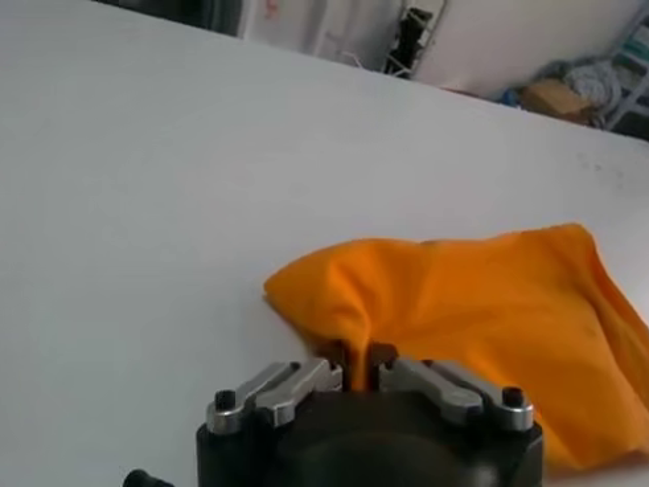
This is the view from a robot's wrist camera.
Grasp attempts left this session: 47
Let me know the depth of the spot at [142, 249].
The spot at [142, 249] sits 246 mm from the camera.
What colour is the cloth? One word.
Orange
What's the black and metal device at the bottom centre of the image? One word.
Gripper
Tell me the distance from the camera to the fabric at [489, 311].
The fabric at [489, 311] has a depth from the camera of 259 mm.
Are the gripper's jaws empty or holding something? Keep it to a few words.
Holding something
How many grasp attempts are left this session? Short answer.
47 grasp attempts
